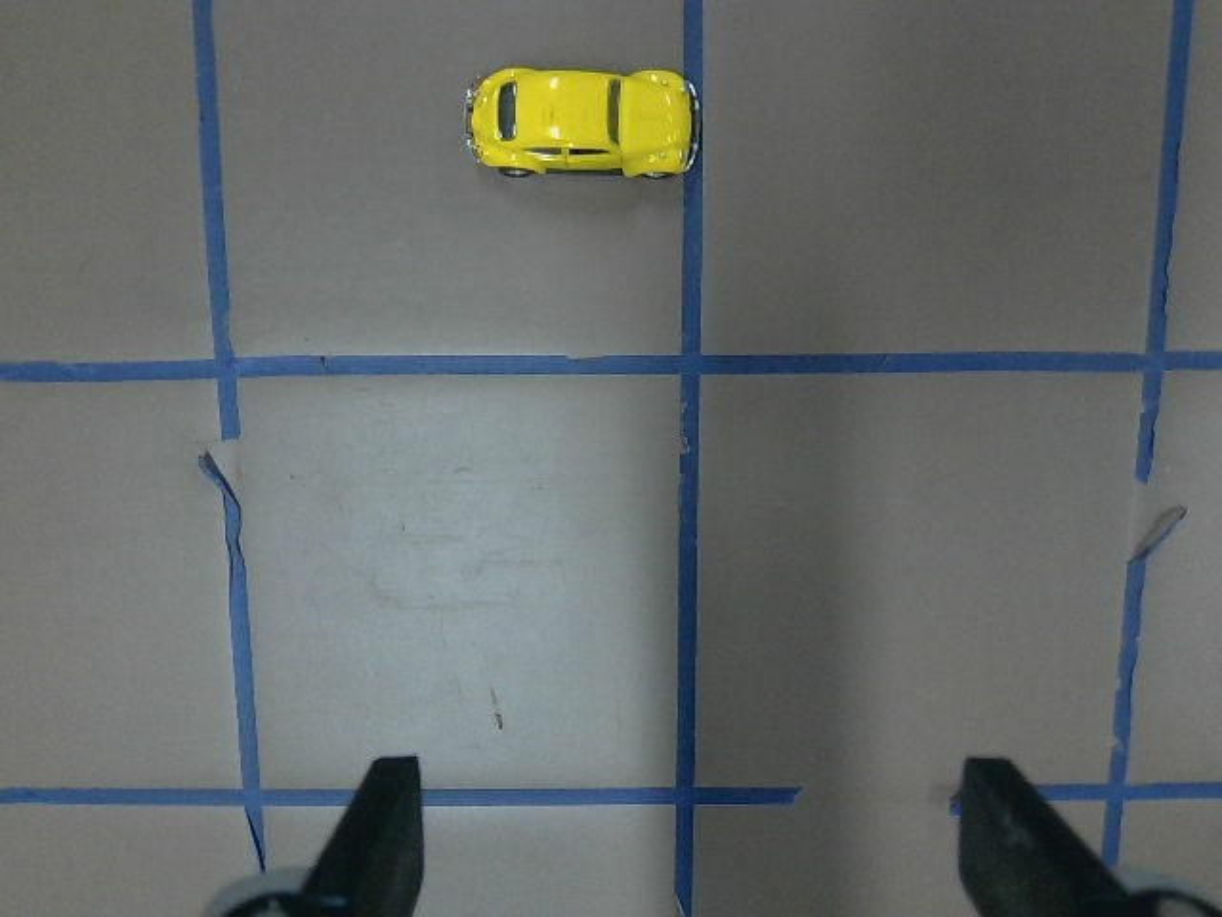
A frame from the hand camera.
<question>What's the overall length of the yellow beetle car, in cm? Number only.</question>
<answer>11.3</answer>
